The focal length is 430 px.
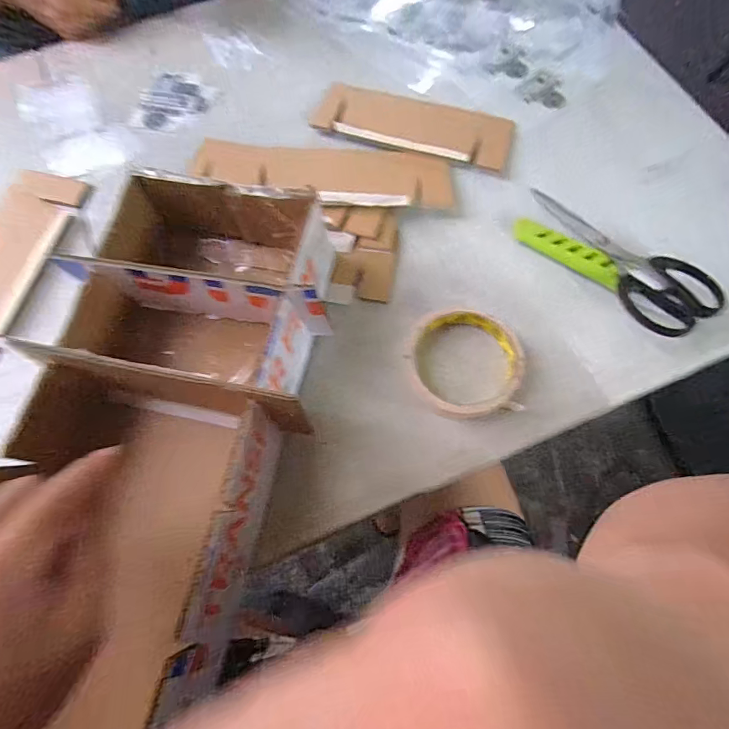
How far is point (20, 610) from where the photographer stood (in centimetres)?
18.7

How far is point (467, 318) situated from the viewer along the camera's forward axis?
35.8 centimetres

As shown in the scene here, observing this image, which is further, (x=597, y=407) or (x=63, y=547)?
(x=597, y=407)

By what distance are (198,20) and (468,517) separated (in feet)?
2.21

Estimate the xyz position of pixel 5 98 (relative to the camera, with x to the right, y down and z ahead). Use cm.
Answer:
(-39.2, -29.0, 47.3)

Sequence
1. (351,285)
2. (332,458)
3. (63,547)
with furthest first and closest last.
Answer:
(351,285)
(332,458)
(63,547)

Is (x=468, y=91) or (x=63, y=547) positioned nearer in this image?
(x=63, y=547)

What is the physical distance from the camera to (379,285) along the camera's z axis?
0.39m

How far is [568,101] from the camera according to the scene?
1.519 ft

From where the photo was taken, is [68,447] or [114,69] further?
[114,69]

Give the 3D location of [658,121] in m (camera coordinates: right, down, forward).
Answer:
(0.302, -0.249, 0.445)

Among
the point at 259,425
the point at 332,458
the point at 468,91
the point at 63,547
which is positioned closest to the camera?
the point at 63,547

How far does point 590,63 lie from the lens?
47.9 centimetres

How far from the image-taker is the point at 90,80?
490mm

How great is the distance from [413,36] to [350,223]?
0.28 m

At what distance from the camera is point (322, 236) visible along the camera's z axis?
342mm

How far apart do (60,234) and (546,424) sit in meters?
0.47

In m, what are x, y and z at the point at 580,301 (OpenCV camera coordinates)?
(0.183, -0.054, 0.367)

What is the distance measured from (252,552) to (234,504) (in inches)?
2.37

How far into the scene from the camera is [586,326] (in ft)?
1.18

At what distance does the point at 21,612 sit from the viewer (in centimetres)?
18.7

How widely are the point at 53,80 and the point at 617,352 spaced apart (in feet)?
2.13

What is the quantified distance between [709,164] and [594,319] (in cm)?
21.7
